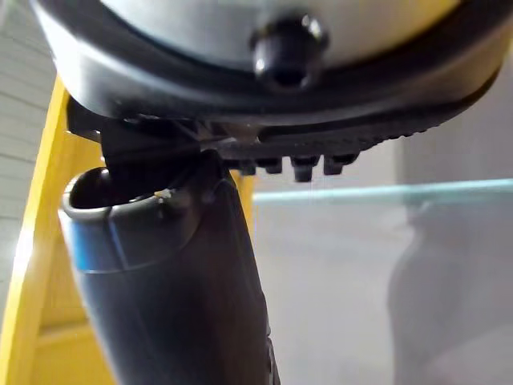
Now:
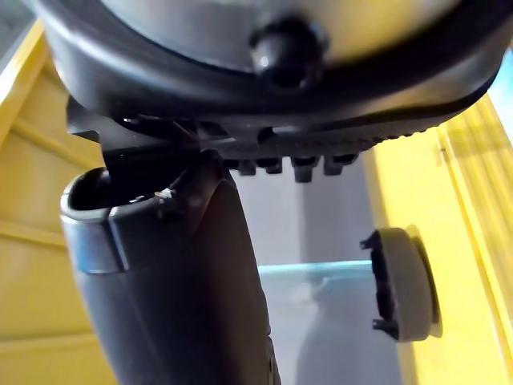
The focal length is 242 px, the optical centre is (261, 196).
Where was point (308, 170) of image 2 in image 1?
on the gripper
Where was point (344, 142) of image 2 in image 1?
on the gripper
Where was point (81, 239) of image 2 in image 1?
on the gripper
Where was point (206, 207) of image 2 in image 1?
on the gripper
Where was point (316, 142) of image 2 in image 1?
on the gripper
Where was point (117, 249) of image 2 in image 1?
on the gripper
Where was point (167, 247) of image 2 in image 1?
on the gripper
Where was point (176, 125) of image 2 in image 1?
on the gripper
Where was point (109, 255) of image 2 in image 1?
on the gripper
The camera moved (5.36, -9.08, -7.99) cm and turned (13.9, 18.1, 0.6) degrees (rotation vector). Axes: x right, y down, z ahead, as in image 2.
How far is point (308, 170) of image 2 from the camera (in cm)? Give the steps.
Match in image 1: it moves with the camera, so can't triangulate
Estimated depth ≈ 9.5 cm
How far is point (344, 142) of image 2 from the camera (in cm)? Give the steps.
Match in image 1: it moves with the camera, so can't triangulate
Estimated depth ≈ 7.5 cm
